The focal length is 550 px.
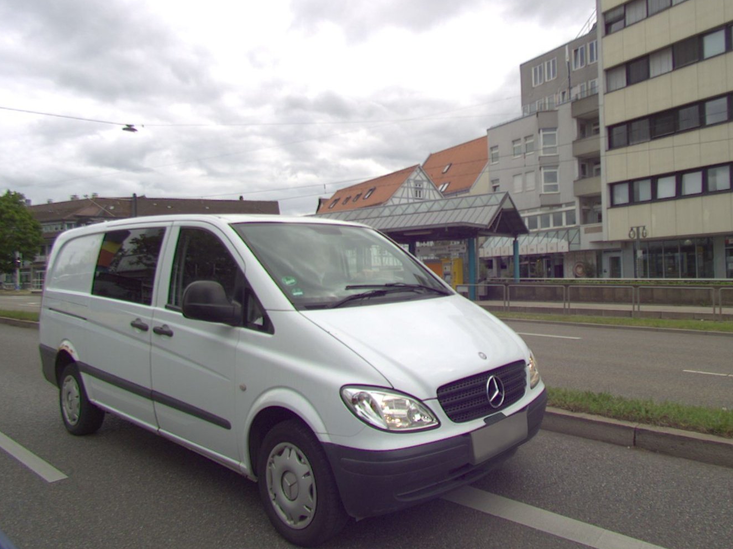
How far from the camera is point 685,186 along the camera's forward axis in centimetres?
3463

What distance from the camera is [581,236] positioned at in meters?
38.8

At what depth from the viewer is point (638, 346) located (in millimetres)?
10757

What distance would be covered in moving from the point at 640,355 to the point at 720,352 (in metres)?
1.81

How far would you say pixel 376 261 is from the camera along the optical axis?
4.67m

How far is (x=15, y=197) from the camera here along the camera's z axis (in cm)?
7061

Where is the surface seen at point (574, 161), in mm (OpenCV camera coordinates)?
(15393, -8083, 39228)

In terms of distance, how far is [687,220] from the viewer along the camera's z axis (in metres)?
30.7

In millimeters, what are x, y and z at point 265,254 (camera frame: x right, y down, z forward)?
(-916, -184, 5208)

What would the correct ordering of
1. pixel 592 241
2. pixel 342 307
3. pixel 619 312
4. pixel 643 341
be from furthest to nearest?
pixel 592 241 > pixel 619 312 > pixel 643 341 > pixel 342 307

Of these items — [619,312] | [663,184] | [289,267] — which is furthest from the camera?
[663,184]

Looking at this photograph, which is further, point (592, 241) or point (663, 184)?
point (592, 241)

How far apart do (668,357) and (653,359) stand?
42cm

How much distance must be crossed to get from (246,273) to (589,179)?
38.4 metres

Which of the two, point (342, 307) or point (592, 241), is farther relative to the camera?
point (592, 241)

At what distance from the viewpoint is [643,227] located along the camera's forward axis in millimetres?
33208

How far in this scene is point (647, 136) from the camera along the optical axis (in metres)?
33.3

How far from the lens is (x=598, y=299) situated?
72.5ft

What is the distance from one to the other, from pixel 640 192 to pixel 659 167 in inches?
85.7

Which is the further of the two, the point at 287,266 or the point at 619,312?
the point at 619,312

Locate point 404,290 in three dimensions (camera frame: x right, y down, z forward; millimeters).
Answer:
(321, 129, 4623)

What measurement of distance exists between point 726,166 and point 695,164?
1608mm

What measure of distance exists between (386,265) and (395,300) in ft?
2.39
